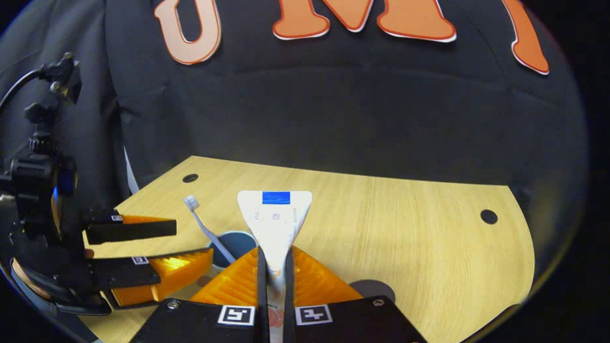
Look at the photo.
Camera-to-pixel (292, 16) range, in centimeters? Digits only. -> 32.0
What's the depth of pixel (296, 117) in this frame, in centimeters? Digits only. -> 48.2
For this image, determine the depth of pixel (224, 131). Give it in centimeters. Digits only. -> 58.2
What is the true 3D distance from pixel (224, 131) to pixel (388, 68), in centimeters? Digits only. -> 48.5
i need the depth for pixel (193, 50)
Give it in centimeters. Digits only. -> 42.6
